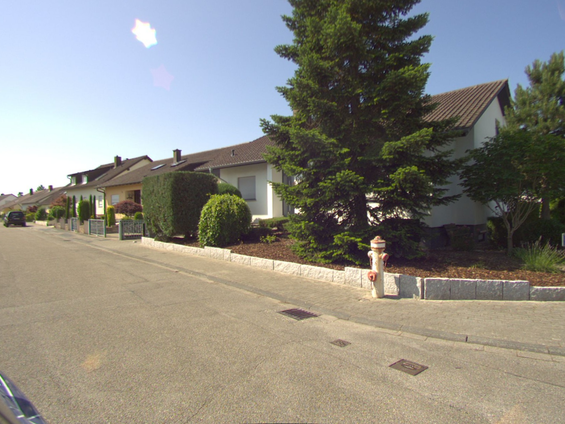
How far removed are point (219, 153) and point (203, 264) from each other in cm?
2180

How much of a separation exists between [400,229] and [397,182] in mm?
1692

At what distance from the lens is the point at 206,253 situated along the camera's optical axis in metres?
11.5

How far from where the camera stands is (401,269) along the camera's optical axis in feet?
23.4

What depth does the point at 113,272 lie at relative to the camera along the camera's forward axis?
30.3 ft

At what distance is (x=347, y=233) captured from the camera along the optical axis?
787 centimetres

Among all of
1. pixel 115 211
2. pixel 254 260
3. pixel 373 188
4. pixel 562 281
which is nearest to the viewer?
pixel 562 281

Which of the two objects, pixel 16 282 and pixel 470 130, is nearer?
pixel 16 282

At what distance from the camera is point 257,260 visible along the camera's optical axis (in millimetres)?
9300

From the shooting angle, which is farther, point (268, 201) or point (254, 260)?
point (268, 201)

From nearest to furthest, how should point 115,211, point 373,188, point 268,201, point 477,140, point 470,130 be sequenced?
1. point 373,188
2. point 470,130
3. point 477,140
4. point 268,201
5. point 115,211

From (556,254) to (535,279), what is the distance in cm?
305

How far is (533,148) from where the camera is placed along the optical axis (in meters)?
8.35

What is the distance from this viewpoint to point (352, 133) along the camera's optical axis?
31.0 ft

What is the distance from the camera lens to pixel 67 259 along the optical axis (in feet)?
40.4

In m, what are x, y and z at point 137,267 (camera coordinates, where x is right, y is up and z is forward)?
(-4.19, -1.56, 10.18)

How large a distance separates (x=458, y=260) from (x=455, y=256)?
48 cm

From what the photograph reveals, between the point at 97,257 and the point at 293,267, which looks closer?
the point at 293,267

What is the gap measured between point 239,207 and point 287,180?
5027 millimetres

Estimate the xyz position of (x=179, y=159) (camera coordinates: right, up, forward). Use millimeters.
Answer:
(-9699, 4851, 33320)

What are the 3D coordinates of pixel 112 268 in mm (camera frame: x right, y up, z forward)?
(-4851, -1559, 10119)

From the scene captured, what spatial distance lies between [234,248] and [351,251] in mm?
4804

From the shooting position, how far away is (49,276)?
8.76 metres
